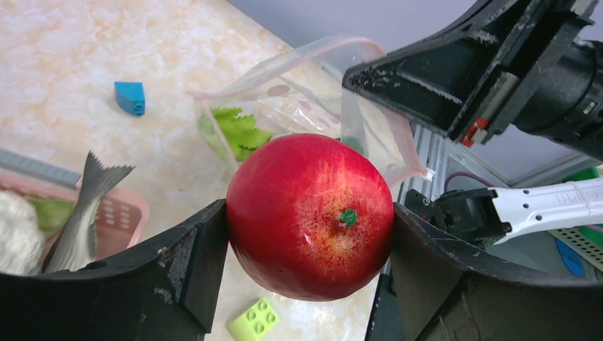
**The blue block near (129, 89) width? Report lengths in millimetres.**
37

